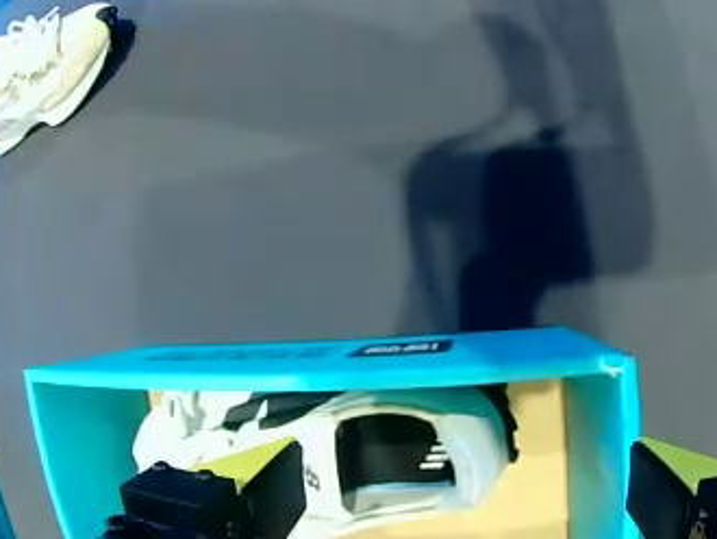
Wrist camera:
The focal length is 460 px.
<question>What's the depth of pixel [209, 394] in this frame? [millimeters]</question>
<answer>Roughly 299 mm.</answer>
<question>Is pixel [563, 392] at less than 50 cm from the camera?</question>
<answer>Yes.</answer>
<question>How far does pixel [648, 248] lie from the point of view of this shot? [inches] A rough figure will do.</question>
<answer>Roughly 11 in.</answer>
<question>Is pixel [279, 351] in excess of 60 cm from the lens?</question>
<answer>No.</answer>
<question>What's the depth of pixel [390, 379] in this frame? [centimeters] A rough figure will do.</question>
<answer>Roughly 19 cm.</answer>
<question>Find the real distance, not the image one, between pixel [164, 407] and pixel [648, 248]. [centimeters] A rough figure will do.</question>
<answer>Roughly 37 cm.</answer>
